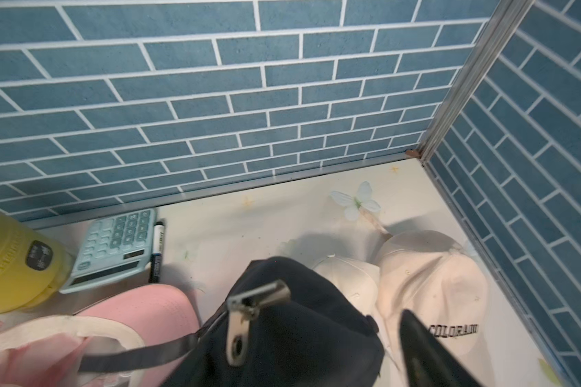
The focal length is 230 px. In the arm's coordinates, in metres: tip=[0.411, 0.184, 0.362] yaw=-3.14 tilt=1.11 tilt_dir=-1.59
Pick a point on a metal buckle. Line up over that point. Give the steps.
Metal buckle: at (237, 347)
Going straight down, the gripper lands at: (302, 360)
Gap right in the picture ~ -0.026 m
Gap up in the picture ~ -0.010 m, ignoring height (the point only appears above the landing spot because of the viewpoint)
Picture right, in the arm's axes = (cos(yaw), sin(yaw)) = (cos(-3.14), sin(-3.14)) = (-1.000, -0.002)
Picture up, in the arm's axes = (-sin(yaw), cos(yaw)) = (0.002, -1.000)
Move = gap right * picture right + gap up * picture up = -0.026 * (-1.000, -0.002) + (-0.010) * (0.002, -1.000) = (0.026, 0.010) m
New position = tip + move = (0.411, 0.184) + (0.026, 0.010) = (0.437, 0.194) m
Length of the move = sqrt(0.026**2 + 0.010**2) = 0.028 m
Already lined up (within 0.02 m)? 0.028 >= 0.02, so no
